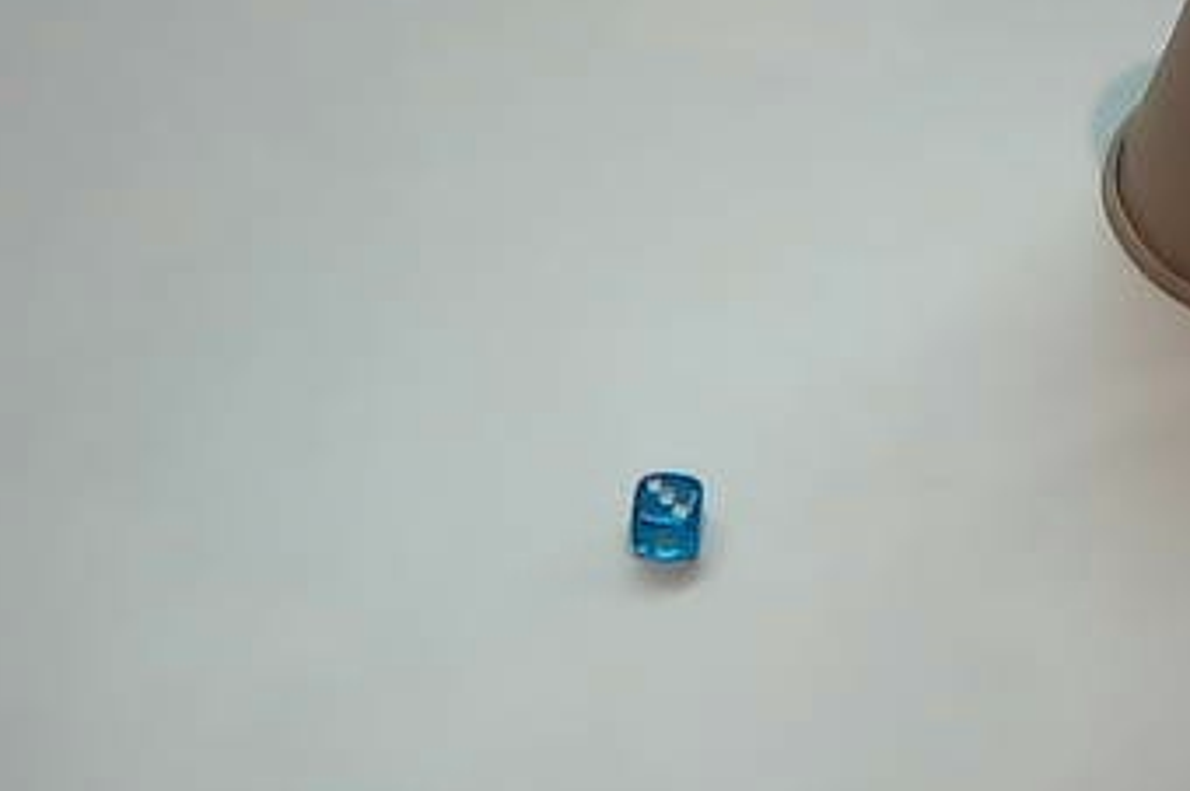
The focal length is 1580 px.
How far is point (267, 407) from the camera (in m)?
0.290
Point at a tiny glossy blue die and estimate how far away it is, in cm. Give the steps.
Pixel: (666, 516)
Edge pixels: (666, 474), (666, 561)
Size in the image = 561 − 474 = 87 px
True size ≈ 1.5 cm
Depth = focal length × true size ÷ size in the image = 1580 × 1.5 ÷ 87 = 27.2 cm
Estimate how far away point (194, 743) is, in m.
0.253
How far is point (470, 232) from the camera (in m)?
0.314
